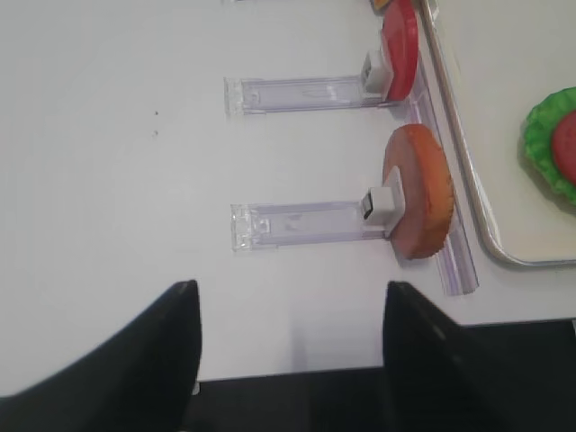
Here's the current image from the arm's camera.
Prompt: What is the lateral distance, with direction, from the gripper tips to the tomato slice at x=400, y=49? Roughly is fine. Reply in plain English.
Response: The horizontal offset in the image from the tool tip to the tomato slice at x=400, y=49 is 9 cm right.

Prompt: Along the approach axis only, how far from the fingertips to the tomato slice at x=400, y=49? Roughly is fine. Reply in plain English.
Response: Counting only the direction the gripper points, the tomato slice at x=400, y=49 is ahead of the jaw tips by 27 cm.

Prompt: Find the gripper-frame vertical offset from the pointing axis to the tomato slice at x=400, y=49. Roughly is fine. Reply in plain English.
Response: To bring the jaws onto the tomato slice at x=400, y=49 vertically in the wrist view, the gripper should travel 5 cm up.

